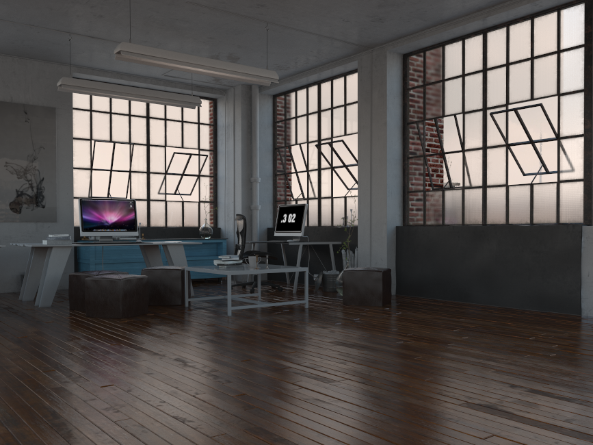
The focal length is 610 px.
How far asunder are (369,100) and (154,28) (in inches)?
112

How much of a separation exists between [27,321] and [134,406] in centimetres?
332

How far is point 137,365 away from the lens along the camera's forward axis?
150 inches

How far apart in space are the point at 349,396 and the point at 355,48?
236 inches

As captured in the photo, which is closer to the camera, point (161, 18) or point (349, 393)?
point (349, 393)

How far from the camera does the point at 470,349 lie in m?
4.26

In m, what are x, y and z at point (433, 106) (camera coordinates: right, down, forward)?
(1.73, -1.46, 7.66)

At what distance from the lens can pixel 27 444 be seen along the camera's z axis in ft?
7.94

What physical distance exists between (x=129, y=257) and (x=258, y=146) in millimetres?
2789

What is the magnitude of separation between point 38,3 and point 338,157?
430 cm

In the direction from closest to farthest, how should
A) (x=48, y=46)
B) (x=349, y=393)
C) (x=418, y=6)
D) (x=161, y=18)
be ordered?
(x=349, y=393) < (x=418, y=6) < (x=161, y=18) < (x=48, y=46)

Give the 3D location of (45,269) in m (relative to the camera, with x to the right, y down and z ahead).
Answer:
(-2.87, 0.54, 7.02)

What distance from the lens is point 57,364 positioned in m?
3.88

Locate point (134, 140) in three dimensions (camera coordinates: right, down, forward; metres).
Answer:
(-2.61, -1.33, 9.91)

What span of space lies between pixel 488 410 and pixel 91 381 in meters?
2.15

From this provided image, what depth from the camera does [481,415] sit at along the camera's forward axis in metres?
2.72

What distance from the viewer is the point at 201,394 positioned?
312 centimetres

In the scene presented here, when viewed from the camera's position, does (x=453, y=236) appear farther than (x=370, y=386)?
Yes

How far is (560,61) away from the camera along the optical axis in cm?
628

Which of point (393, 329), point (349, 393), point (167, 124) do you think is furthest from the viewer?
point (167, 124)

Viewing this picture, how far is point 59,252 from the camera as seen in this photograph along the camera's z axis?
6.96 m

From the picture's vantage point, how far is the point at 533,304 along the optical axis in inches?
248

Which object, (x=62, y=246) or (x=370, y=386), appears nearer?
(x=370, y=386)
